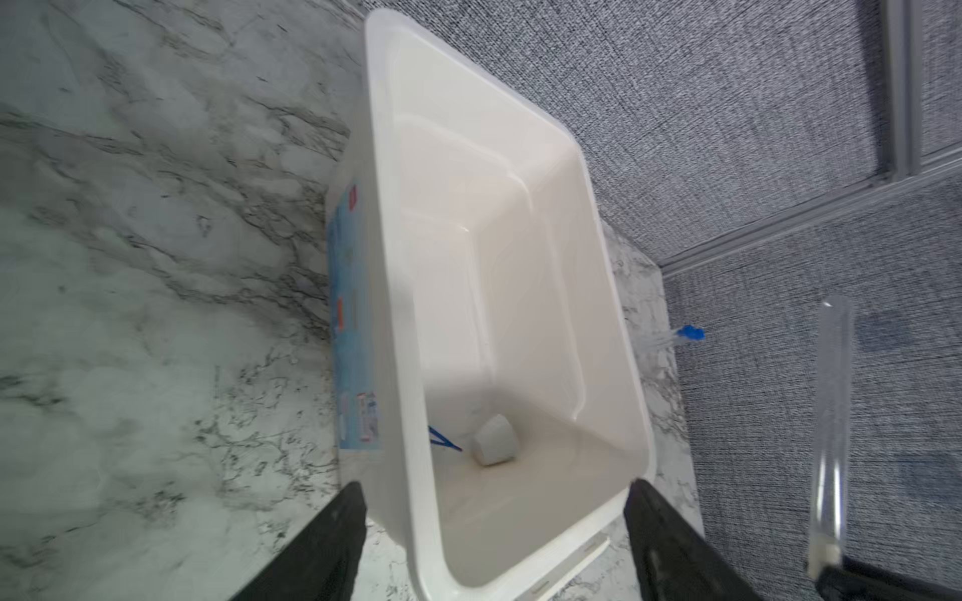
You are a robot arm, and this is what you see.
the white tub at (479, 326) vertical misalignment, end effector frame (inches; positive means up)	-4.8
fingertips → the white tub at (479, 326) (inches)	13.1
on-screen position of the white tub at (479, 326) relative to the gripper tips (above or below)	above
